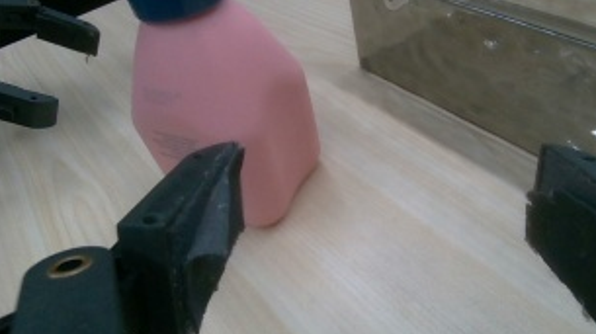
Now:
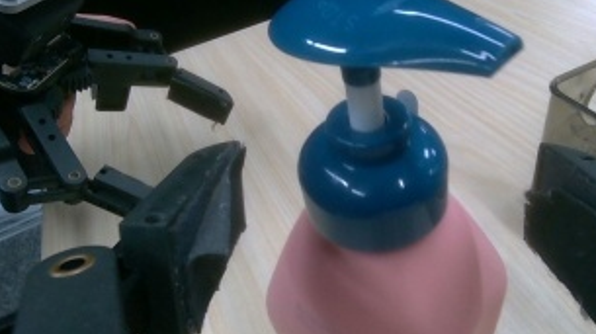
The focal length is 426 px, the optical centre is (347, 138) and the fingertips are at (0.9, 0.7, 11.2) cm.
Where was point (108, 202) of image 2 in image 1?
out of view
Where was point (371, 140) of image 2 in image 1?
out of view
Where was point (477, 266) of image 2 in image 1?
[265, 46]
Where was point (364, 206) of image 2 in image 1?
out of view
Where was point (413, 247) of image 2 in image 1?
[206, 19]
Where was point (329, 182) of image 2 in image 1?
out of view
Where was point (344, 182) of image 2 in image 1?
out of view
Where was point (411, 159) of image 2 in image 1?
out of view
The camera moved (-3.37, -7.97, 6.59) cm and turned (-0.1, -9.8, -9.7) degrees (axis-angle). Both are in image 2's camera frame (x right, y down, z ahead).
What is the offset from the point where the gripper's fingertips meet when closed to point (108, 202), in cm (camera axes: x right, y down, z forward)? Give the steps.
Same point in image 1: out of view, so can't triangulate
Depth ~ 20.5 cm
Right of the camera = (x - centre x) * depth / focal length = (108 - 347) * 20.5 / 426 = -11.5 cm
Down from the camera = (y - centre y) * depth / focal length = (202 - 138) * 20.5 / 426 = 3.1 cm
From the fingertips = (right, down, depth) - fingertips = (-11.5, 3.1, 20.5) - (0.9, 0.7, 11.2) = (-12.4, 2.4, 9.3) cm
Between the fingers? no
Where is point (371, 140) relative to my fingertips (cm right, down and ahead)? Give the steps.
Same point in image 1: out of view, so can't triangulate
Depth ~ 9.3 cm
Right of the camera = (x - centre x) * depth / focal length = (371 - 347) * 9.3 / 426 = 0.5 cm
Down from the camera = (y - centre y) * depth / focal length = (140 - 138) * 9.3 / 426 = 0.0 cm
From the fingertips = (right, down, depth) - fingertips = (0.5, 0.0, 9.3) - (0.9, 0.7, 11.2) = (-0.4, -0.7, -1.9) cm
Between the fingers? maybe
